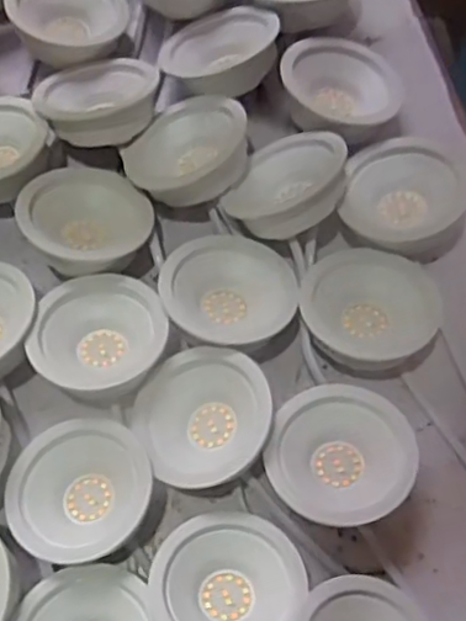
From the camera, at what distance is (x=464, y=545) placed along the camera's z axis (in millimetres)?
365

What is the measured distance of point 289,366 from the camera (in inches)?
15.85

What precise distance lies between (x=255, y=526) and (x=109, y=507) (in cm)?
7.4

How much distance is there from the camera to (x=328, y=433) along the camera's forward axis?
0.373m

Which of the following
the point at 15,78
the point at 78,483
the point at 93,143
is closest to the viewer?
the point at 78,483

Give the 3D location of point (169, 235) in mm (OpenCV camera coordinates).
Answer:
(-37, -43, 435)

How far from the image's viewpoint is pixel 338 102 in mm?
449

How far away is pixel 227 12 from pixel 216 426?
25.5cm

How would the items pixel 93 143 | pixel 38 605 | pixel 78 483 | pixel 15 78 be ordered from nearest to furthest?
pixel 38 605 → pixel 78 483 → pixel 93 143 → pixel 15 78

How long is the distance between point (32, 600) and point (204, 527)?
3.44 inches

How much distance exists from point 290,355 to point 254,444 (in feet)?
0.231

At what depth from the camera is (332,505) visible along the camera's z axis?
0.340 meters

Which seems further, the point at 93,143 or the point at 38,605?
the point at 93,143

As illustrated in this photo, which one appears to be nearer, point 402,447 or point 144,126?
point 402,447

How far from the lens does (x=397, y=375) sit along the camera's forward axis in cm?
39.9

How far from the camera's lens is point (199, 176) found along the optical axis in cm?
39.8

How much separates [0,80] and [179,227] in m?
0.157

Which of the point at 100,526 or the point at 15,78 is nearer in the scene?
the point at 100,526

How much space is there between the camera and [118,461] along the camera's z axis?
0.373 meters

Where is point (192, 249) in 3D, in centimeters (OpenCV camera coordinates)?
(-2.2, -3.2, 40.1)

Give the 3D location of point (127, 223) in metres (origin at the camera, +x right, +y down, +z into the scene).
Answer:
(-0.059, -0.048, 0.421)

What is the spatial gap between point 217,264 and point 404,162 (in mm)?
121

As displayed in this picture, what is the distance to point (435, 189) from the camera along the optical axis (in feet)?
1.383
